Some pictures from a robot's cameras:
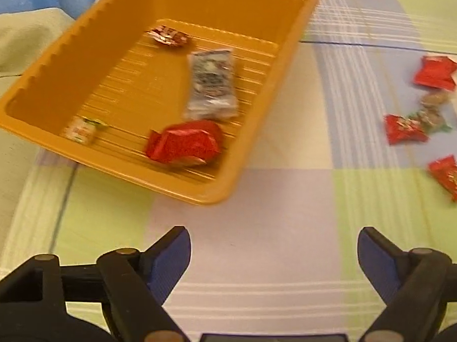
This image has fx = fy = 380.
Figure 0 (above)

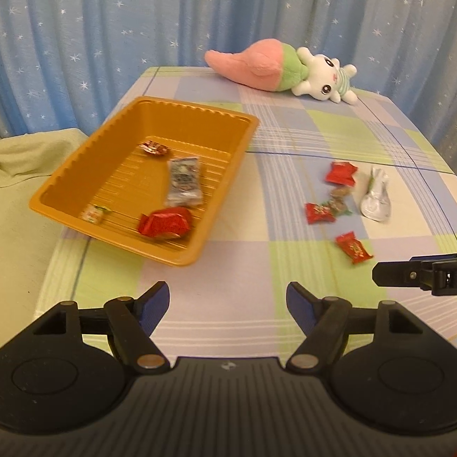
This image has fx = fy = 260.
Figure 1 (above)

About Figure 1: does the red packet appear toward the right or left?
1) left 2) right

2

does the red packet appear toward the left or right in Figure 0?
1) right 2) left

1

